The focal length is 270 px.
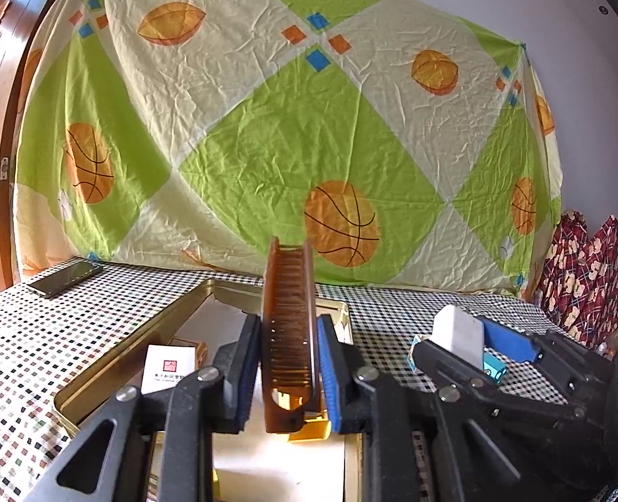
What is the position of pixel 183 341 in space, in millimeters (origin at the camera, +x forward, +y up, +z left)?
(244, -93, 127)

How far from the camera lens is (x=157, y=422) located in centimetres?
5.9

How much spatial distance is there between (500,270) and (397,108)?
0.495 meters

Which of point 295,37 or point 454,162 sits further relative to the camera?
point 454,162

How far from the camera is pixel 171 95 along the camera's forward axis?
1.248 ft

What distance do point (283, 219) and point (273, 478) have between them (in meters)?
0.406

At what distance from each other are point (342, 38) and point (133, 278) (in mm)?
611

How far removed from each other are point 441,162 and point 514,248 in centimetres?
35.2

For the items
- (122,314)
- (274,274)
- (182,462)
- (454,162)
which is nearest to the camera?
(182,462)

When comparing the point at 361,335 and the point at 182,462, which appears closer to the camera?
the point at 182,462

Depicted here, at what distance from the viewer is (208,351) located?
26.0 cm

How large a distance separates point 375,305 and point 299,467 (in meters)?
0.364

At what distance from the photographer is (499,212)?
564 mm

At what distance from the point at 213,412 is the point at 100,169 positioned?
0.532m

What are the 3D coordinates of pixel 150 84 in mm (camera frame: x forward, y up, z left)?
(364, 308, 283)

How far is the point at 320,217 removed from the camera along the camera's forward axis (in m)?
0.488

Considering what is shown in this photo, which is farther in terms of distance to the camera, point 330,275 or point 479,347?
point 330,275

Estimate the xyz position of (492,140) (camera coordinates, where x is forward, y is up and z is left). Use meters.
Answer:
(0.519, 0.271, -0.460)

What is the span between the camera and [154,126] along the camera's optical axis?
39.7 centimetres

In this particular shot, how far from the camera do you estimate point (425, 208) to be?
20.60 inches

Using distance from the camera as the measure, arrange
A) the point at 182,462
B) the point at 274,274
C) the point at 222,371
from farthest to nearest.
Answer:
the point at 274,274, the point at 222,371, the point at 182,462

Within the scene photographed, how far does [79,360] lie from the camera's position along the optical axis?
0.187m

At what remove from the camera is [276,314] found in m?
0.120
